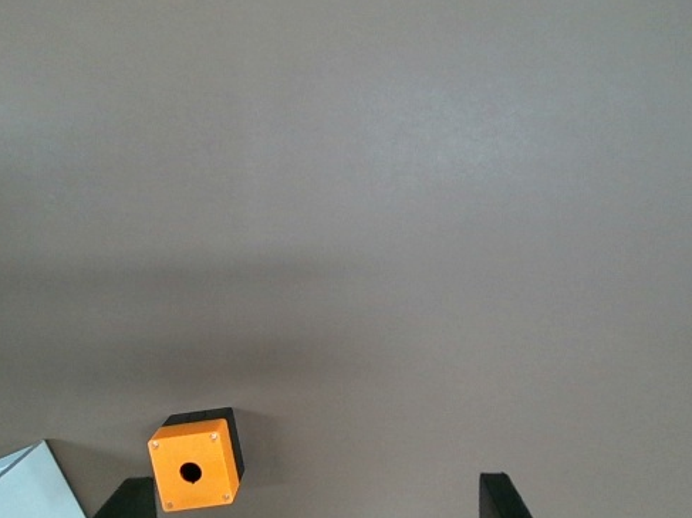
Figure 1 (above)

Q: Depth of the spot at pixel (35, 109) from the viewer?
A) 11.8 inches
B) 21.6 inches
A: B) 21.6 inches
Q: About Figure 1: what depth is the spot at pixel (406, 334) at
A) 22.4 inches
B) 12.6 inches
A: A) 22.4 inches
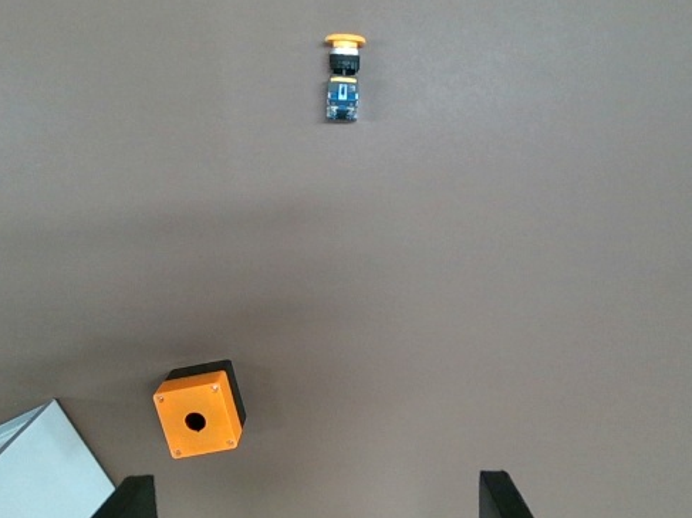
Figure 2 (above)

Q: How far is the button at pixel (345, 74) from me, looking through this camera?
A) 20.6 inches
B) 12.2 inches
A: A) 20.6 inches
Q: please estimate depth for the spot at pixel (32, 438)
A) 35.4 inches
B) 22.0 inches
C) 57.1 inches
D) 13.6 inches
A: B) 22.0 inches
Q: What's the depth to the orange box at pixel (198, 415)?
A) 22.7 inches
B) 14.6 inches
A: A) 22.7 inches
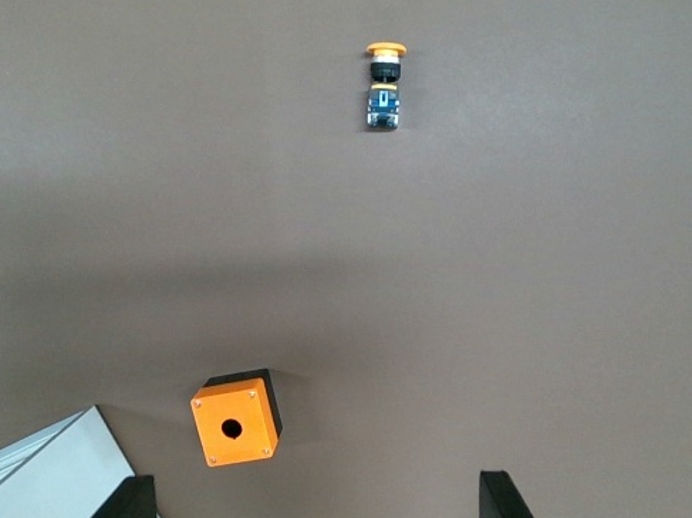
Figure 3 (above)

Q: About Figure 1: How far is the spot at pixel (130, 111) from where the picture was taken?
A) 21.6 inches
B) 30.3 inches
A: A) 21.6 inches
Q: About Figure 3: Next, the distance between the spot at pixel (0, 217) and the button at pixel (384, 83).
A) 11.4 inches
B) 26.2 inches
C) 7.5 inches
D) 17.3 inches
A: D) 17.3 inches
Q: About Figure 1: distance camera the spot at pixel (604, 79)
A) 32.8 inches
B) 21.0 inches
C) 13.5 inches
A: B) 21.0 inches
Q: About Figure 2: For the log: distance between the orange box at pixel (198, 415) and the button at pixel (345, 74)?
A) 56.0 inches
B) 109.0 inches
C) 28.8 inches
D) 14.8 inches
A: D) 14.8 inches
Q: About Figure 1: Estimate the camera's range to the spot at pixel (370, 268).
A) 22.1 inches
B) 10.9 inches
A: A) 22.1 inches
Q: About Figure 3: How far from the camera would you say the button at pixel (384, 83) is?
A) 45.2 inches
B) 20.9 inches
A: B) 20.9 inches
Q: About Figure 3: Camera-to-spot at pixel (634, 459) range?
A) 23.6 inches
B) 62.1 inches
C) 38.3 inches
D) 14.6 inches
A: A) 23.6 inches
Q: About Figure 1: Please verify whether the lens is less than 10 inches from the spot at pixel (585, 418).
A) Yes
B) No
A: B) No
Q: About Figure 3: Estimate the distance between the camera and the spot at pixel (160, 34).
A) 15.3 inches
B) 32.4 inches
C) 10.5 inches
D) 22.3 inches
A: D) 22.3 inches
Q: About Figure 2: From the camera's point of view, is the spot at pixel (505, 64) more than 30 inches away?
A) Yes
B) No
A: B) No
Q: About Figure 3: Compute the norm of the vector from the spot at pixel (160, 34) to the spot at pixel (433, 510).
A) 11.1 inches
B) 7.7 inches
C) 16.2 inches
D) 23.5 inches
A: D) 23.5 inches
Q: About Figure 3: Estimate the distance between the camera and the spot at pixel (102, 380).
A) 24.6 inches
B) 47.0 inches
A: A) 24.6 inches
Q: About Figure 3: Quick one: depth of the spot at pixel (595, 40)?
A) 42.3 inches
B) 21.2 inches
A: B) 21.2 inches
